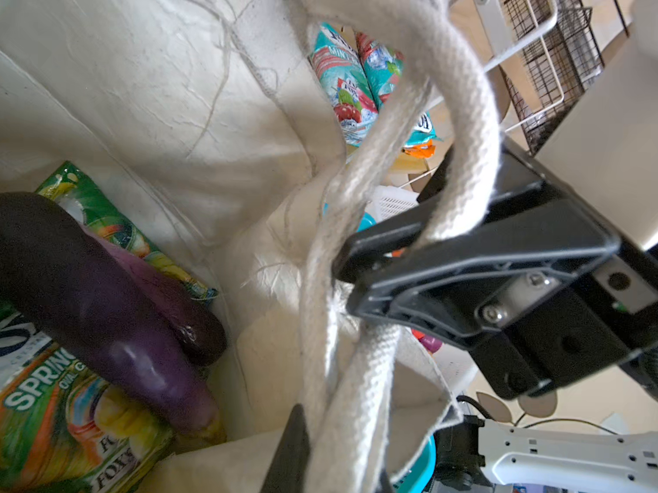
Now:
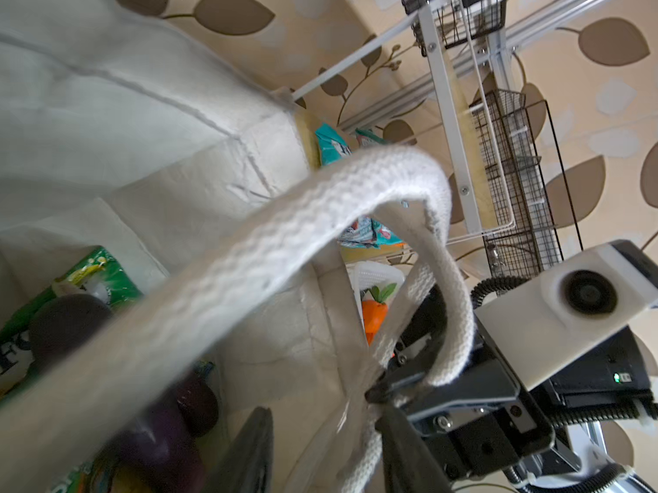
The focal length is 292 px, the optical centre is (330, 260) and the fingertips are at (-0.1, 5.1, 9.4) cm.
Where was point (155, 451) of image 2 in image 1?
[149, 378]
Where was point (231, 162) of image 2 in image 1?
out of view
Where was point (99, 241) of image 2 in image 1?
[63, 154]
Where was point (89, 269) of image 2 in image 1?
[60, 188]
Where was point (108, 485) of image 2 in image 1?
[92, 403]
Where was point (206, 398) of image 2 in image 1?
[210, 325]
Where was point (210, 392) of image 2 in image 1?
[215, 319]
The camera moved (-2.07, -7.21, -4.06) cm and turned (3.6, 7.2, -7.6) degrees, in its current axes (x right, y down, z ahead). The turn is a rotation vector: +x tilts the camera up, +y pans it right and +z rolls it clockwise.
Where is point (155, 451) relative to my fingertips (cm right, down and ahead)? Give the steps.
In image 1: (149, 378)
Lens distortion: small
With the camera's turn undone = (149, 378) rotated by (-3.6, -7.2, 7.6) degrees = (70, 382)
Parallax in x = 70 − 155 = -85 px
Pixels from centre = 70 − 330 = -260 px
Depth = (focal length × move right − pixels from centre × move ahead) ÷ parallax = (292 × (-2.07) − (-260) × (-4.06)) ÷ (-85) = (-604.44 − 1055.6) ÷ (-85) = -1660.04 ÷ (-85) = 19.5 cm
Right of the camera ≈ -11.7 cm
Down from the camera ≈ 12.0 cm
From the fingertips = (right, down, depth) − fingertips = (-11.7, 12.0, 19.5) − (-0.1, 5.1, 9.4) = (-11.6, 6.9, 10.1) cm
Between the fingers? no
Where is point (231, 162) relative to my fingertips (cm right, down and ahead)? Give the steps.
In image 1: out of view, so can't triangulate
Depth by eye ≈ 13.9 cm
Right of the camera ≈ -4.7 cm
Down from the camera ≈ -4.4 cm
From the fingertips = (right, down, depth) − fingertips = (-4.7, -4.4, 13.9) − (-0.1, 5.1, 9.4) = (-4.6, -9.5, 4.5) cm
Between the fingers? no
